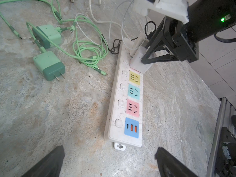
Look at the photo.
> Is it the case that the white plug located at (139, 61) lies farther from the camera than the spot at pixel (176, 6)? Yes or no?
yes
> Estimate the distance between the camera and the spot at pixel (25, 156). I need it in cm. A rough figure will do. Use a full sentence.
The z-distance from the camera to the spot at pixel (25, 156) is 14 cm.
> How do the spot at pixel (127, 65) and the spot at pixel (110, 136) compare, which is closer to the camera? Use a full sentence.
Of the spot at pixel (127, 65) and the spot at pixel (110, 136), nearest the camera position is the spot at pixel (110, 136).
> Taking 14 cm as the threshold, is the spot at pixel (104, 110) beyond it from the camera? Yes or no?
yes
